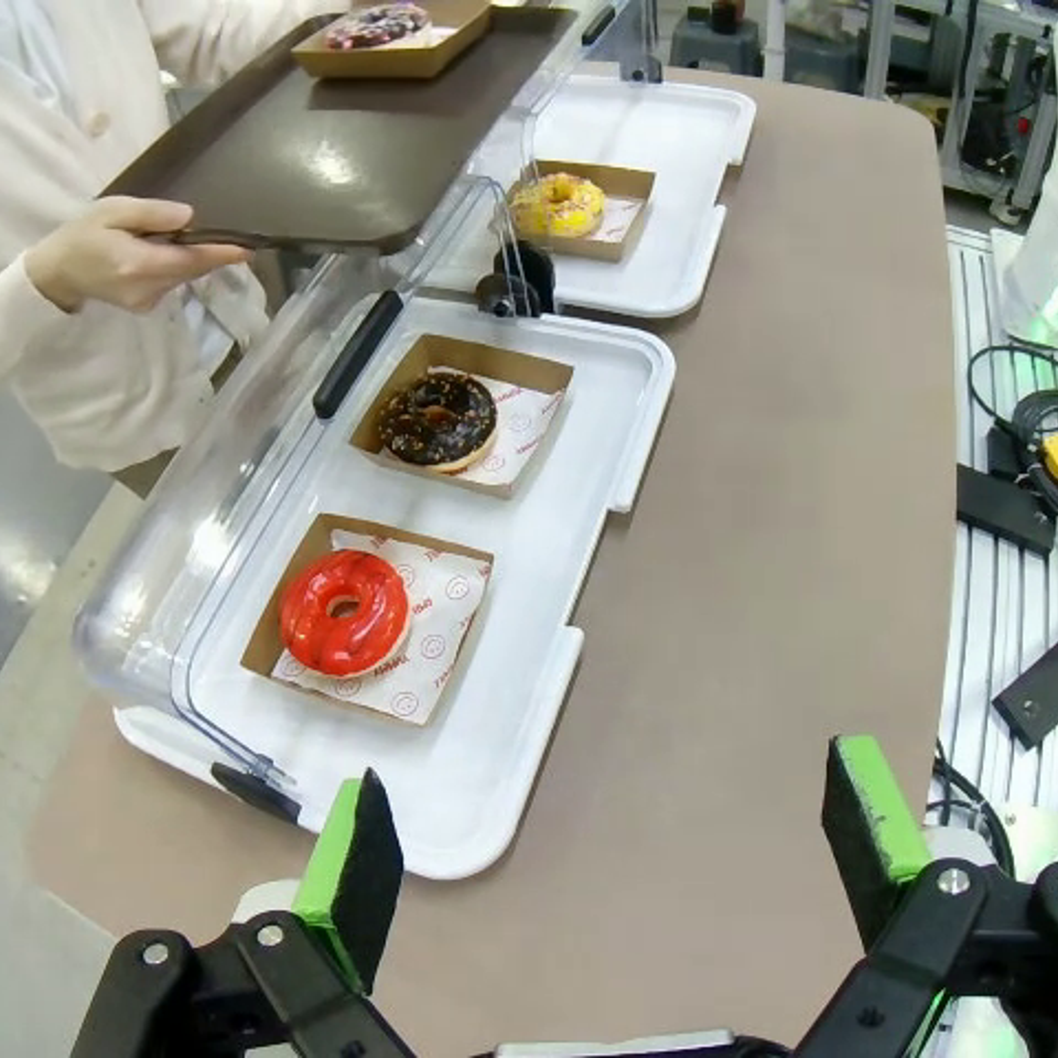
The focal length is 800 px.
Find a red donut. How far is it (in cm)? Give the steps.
Position in the image: (344, 616)
Edge pixels: (299, 661), (391, 569)
Size in pixels = √((391 − 299)² + (661 − 569)²) = 130 px
Actual size ≈ 8.8 cm
Depth = focal length × actual size ÷ size in pixels = 800 × 8.8 ÷ 130 = 54.2 cm
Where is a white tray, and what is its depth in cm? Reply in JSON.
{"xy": [457, 772], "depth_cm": 48.6}
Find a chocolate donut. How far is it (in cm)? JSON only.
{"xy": [437, 424], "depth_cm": 61.3}
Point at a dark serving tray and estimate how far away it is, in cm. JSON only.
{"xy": [289, 159], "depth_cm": 49.1}
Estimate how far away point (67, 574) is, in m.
1.668
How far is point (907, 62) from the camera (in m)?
2.501
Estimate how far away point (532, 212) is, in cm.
75.0
